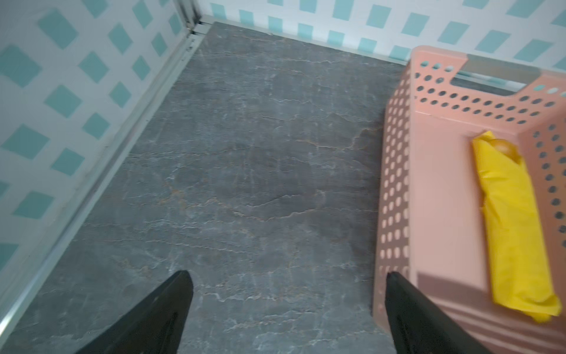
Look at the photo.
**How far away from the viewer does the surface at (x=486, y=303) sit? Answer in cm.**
around 20.7 centimeters

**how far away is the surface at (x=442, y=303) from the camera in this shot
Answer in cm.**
around 20.6 centimeters

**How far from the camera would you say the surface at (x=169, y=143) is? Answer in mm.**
around 274 millimeters

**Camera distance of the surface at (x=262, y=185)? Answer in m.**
around 0.253 meters

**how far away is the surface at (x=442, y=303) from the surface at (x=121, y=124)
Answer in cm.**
around 50.6 centimeters

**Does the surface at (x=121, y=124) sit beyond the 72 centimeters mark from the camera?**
no

